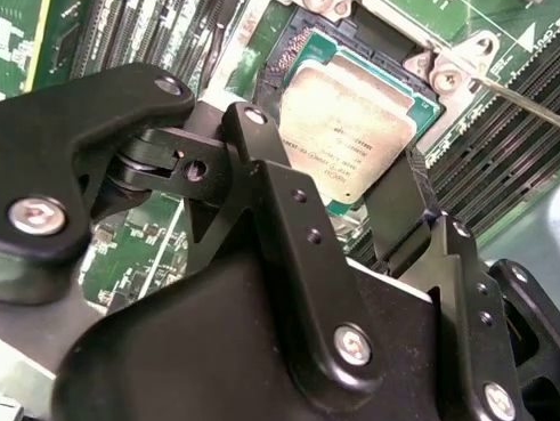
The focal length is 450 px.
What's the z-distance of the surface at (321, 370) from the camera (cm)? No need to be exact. 6 cm
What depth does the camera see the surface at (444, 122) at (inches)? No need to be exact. 6 in
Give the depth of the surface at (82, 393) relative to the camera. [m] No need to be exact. 0.05 m
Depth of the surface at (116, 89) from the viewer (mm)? 98 mm
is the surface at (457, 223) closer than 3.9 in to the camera Nope
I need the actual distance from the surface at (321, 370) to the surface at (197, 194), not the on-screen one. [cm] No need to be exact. 6 cm
